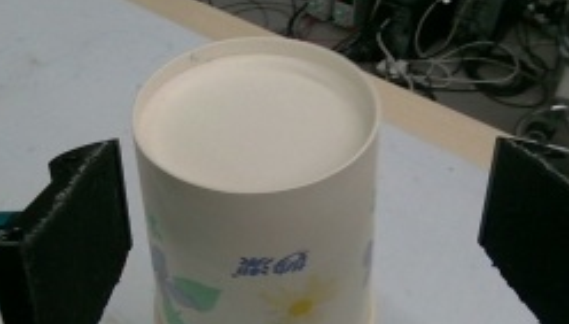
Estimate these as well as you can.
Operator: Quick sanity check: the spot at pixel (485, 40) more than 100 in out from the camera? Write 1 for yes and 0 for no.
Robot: 0
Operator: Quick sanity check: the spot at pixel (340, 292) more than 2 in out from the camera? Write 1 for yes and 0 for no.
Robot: 1
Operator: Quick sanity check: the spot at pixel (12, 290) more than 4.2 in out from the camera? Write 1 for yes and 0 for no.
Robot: 0
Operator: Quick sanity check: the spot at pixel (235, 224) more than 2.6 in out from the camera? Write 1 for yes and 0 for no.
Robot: 1
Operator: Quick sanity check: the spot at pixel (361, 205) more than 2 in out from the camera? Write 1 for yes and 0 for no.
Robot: 1
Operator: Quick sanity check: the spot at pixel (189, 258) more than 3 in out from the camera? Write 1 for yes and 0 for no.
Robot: 1
